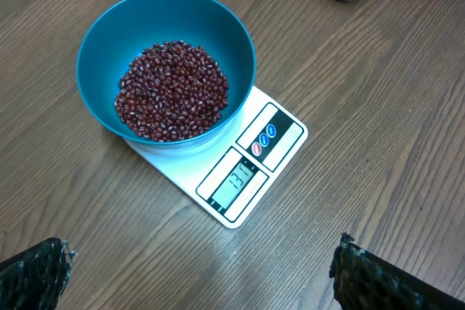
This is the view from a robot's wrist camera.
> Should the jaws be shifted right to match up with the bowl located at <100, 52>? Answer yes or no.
no
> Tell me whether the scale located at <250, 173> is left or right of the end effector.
right
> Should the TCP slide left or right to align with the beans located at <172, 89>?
left
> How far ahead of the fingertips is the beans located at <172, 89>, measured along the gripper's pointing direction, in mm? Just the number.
234
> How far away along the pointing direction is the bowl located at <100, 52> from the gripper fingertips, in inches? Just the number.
9.1
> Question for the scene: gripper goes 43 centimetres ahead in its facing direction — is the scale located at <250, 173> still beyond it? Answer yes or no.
no
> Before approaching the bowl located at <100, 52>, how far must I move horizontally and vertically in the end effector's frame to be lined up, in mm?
left by 106, up by 42
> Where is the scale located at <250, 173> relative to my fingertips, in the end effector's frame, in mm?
right by 52, down by 83, forward by 203
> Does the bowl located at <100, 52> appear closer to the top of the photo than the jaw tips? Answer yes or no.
yes
